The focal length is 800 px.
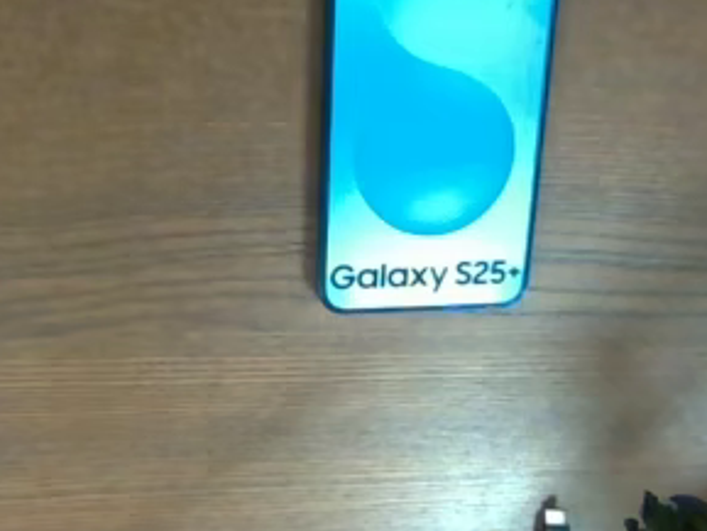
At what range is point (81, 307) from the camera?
0.263 m

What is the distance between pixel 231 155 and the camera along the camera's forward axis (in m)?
0.260

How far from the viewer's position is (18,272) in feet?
0.833

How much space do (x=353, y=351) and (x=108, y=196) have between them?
103 millimetres

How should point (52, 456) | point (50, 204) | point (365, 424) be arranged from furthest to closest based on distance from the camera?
point (365, 424), point (52, 456), point (50, 204)

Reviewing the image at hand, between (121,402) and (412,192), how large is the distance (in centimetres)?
12.6

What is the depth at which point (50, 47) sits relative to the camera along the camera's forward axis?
0.775ft

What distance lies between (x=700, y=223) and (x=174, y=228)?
19.8cm

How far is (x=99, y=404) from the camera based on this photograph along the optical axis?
0.901 ft

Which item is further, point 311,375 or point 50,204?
point 311,375

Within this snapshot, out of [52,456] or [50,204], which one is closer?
[50,204]

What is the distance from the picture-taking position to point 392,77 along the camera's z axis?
257 millimetres

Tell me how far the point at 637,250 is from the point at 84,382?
8.23 inches

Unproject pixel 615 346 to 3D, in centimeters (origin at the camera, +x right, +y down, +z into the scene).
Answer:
(10.1, 3.1, 32.0)

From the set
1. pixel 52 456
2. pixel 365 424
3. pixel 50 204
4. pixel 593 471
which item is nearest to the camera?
pixel 50 204

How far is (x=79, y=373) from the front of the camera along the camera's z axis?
0.884ft

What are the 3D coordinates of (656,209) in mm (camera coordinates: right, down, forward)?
(112, -21, 306)

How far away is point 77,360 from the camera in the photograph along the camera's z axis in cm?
26.8

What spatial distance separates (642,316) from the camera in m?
0.319

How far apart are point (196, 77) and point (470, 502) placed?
0.198 metres

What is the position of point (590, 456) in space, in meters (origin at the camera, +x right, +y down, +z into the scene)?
(0.096, 0.078, 0.333)

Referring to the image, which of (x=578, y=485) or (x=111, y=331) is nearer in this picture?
(x=111, y=331)

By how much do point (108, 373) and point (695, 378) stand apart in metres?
0.232
